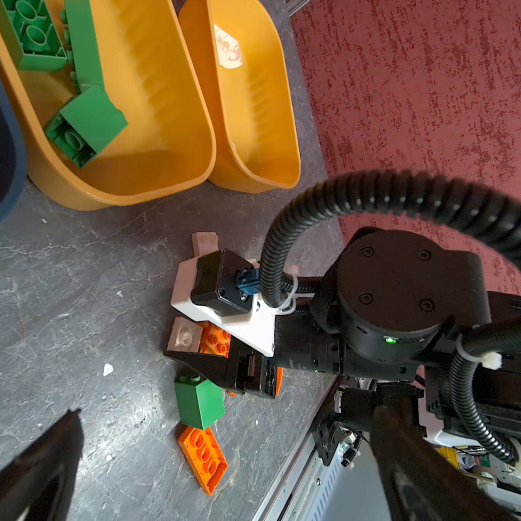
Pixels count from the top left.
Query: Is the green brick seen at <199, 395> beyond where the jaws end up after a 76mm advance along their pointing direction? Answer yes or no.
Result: Yes
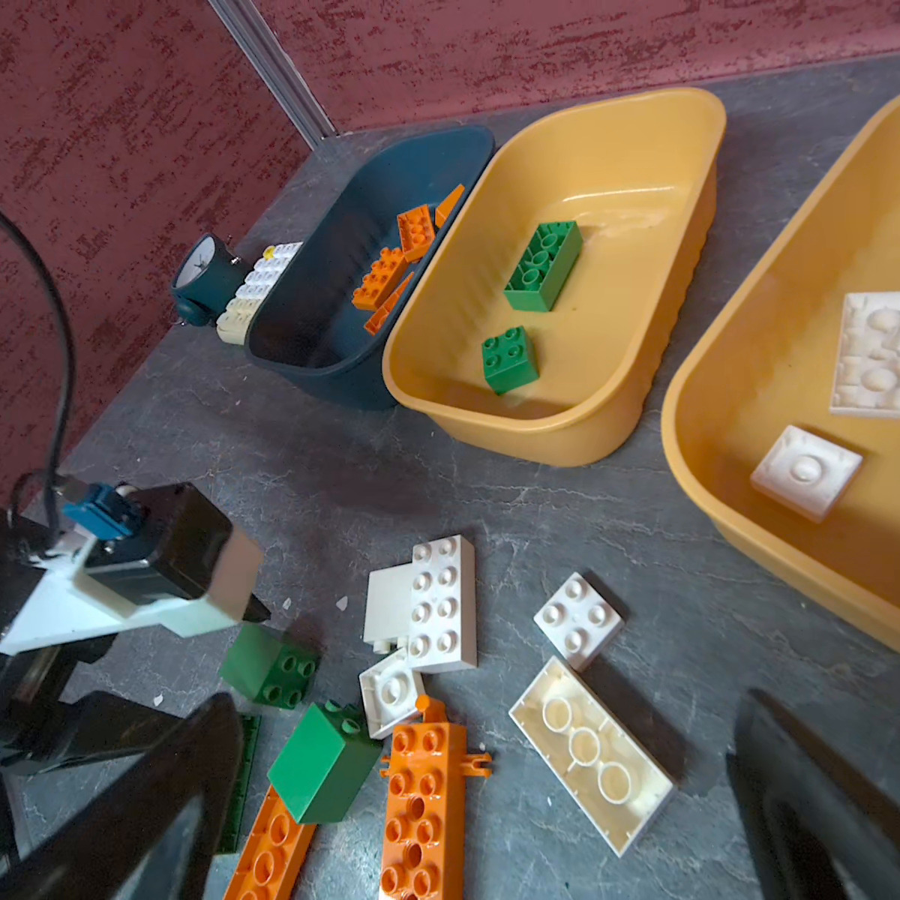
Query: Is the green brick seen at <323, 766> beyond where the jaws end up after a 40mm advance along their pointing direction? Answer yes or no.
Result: Yes
